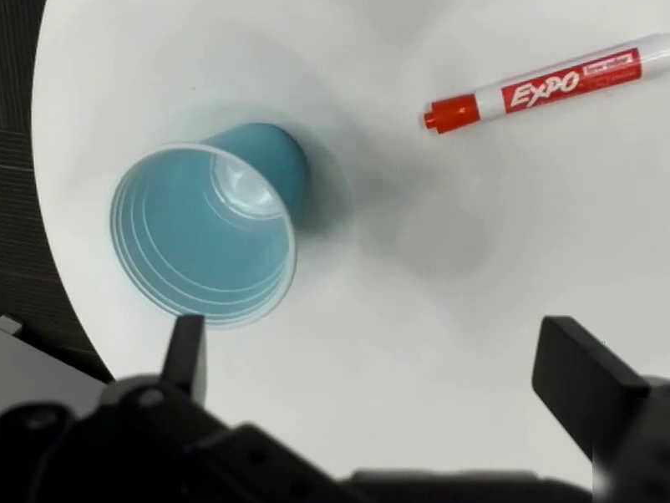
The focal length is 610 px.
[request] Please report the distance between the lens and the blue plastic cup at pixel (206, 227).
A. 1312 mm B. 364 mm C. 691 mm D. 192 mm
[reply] B
